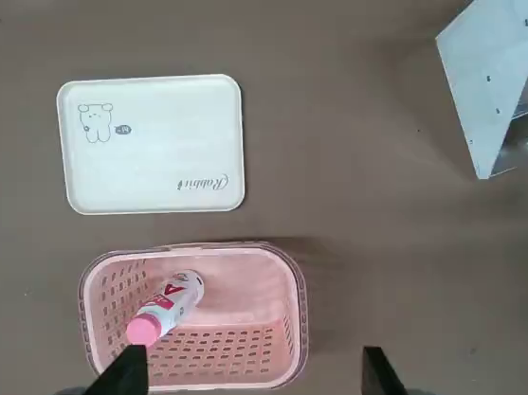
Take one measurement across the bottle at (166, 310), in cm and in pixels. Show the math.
Real span ≈ 5.1 cm
Opposite edges: (152, 296), (178, 323)
Apparent span = √((178 - 152)² + (323 - 296)²) = 37 px
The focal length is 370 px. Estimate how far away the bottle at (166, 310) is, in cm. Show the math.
Distance = focal length × real span / apparent span = 370 × 5.1 / 37 = 51.0 cm
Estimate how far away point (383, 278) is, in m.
0.638
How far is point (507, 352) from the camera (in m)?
0.648
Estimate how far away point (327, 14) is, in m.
0.580
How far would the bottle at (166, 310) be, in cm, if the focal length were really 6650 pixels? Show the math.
Distance = focal length × real span / apparent span = 6650 × 5.1 / 37 = 916.6 cm
